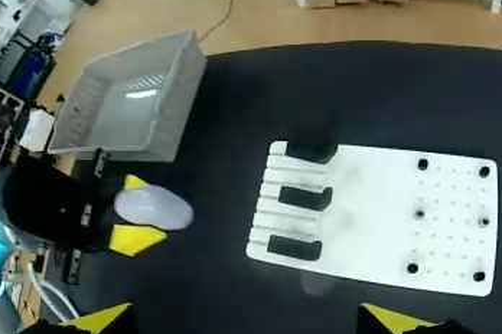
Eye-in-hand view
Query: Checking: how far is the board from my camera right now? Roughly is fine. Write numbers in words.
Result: Thirty-one centimetres
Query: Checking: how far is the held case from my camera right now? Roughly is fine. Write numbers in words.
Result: Twenty centimetres
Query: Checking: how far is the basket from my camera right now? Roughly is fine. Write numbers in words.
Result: Fifty-nine centimetres
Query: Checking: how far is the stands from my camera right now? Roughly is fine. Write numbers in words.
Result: Thirty-five centimetres
